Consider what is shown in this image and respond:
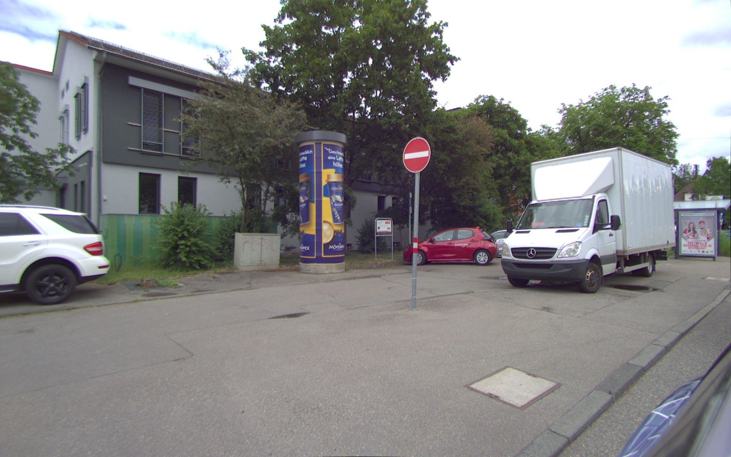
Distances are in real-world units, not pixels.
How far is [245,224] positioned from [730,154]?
8975 centimetres

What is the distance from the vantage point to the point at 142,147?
15.0 metres

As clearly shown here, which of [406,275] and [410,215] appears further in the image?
[410,215]

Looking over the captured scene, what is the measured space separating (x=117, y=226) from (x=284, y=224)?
6114 millimetres

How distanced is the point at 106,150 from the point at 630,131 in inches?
1884

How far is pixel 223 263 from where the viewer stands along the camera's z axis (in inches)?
507

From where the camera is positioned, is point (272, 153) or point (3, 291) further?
point (272, 153)

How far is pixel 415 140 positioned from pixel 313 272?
19.3ft

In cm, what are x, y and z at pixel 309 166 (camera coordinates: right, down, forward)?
(-153, -167, 1141)

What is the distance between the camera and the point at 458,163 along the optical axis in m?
19.0

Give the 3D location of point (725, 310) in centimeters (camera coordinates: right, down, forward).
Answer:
(661, 151, 684)

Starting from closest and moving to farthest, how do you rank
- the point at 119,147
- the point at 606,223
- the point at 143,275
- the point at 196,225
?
the point at 606,223, the point at 143,275, the point at 196,225, the point at 119,147

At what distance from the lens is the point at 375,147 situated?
1562cm

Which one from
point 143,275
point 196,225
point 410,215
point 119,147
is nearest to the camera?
point 143,275

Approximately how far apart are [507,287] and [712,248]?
49.6 feet

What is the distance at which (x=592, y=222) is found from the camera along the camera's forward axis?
860cm

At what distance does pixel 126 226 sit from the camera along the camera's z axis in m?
12.4

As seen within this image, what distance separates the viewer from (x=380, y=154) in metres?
15.5

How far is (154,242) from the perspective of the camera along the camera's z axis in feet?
38.5

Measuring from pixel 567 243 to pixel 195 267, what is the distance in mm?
10238

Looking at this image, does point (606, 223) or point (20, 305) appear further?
point (606, 223)

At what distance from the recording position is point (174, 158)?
627 inches

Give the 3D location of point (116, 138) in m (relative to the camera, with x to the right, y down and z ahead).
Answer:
(-9.32, -3.14, 14.45)
